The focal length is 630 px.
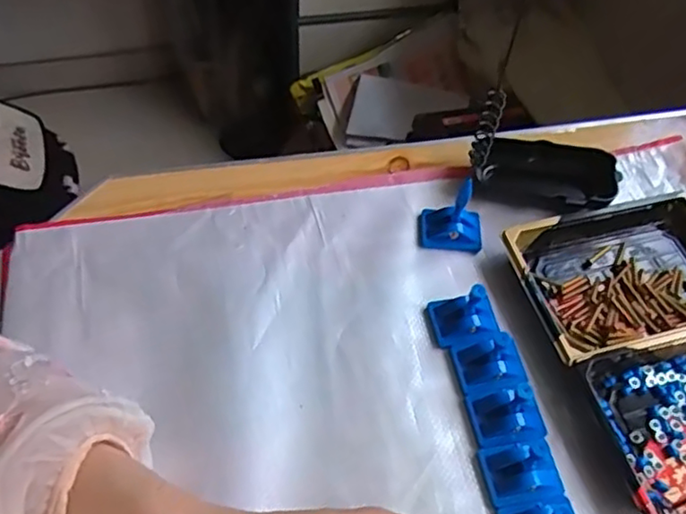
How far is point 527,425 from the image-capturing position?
0.38 meters

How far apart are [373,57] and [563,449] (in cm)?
98.7

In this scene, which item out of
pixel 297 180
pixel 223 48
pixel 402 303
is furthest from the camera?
pixel 223 48

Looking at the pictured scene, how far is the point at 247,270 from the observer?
441mm

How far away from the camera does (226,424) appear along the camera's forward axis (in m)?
0.38

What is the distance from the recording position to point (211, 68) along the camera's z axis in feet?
4.81

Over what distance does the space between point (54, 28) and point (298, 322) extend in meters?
1.29

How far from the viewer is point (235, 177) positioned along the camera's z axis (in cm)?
49.7

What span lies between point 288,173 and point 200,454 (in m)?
0.23

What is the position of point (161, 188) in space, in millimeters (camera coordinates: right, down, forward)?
(-139, -53, 484)

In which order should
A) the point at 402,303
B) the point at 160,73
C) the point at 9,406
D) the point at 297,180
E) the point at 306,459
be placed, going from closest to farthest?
the point at 9,406
the point at 306,459
the point at 402,303
the point at 297,180
the point at 160,73

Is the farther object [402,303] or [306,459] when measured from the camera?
[402,303]

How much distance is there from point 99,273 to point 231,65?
3.611 ft

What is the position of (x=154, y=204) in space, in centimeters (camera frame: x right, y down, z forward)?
(-14.2, -4.0, 47.5)

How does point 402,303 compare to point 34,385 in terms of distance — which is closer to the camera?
point 34,385

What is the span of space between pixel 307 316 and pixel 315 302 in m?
0.01

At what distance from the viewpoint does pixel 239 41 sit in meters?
1.36

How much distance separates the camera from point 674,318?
44.2 cm

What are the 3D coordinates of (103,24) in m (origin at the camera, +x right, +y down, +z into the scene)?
(-0.550, -0.534, 1.446)

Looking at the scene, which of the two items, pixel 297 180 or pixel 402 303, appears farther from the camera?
pixel 297 180

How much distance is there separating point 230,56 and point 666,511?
4.222 ft

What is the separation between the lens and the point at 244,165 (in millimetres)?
507

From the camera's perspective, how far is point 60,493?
0.29m
